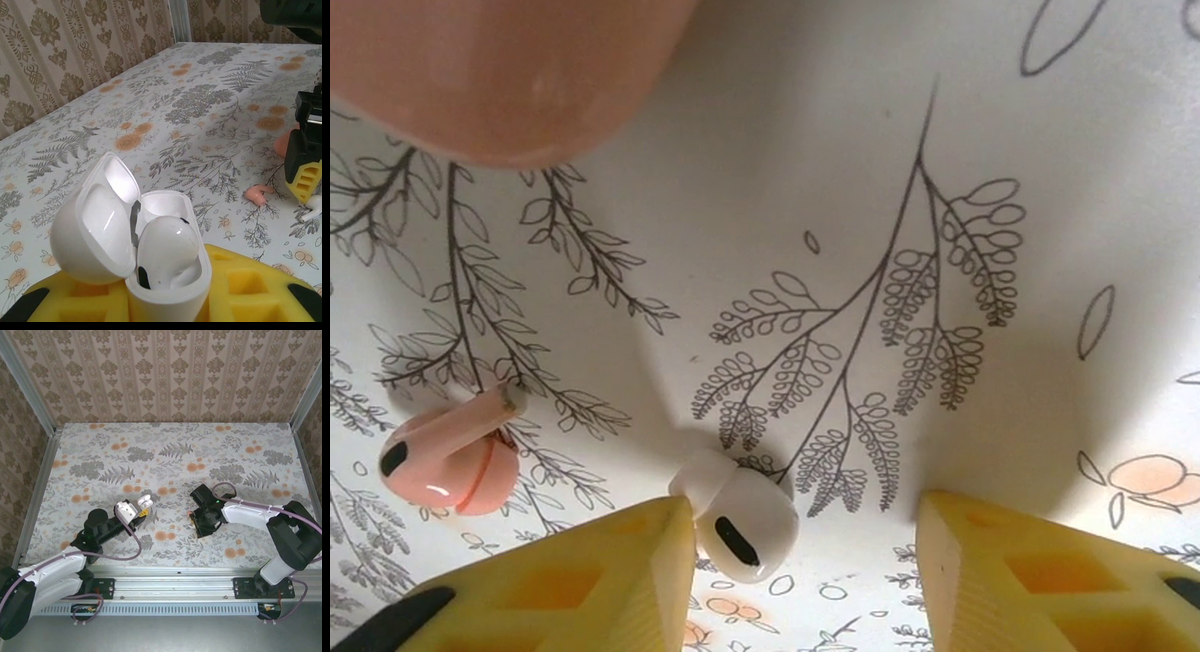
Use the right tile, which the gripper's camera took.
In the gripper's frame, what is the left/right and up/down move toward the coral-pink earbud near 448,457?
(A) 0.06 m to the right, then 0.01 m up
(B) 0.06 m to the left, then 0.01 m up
(B)
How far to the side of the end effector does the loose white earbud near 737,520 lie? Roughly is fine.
0.01 m to the left
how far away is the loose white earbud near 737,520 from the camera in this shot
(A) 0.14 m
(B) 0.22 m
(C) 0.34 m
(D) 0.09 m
(D)
